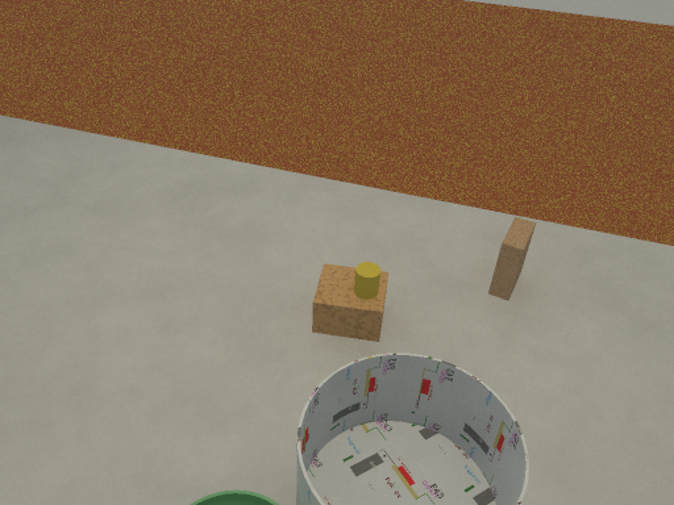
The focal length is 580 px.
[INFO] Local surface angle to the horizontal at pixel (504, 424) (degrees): 90 deg
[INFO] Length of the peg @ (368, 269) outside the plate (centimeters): 2.5 centimetres
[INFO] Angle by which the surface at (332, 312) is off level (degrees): 89 deg
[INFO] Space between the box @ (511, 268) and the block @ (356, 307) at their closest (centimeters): 10.6 centimetres
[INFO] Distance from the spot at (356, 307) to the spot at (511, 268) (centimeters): 16.1 centimetres
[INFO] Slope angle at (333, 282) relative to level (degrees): 0 deg
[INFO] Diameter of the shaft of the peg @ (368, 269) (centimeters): 2.2 centimetres
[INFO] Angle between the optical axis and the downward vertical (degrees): 52 deg
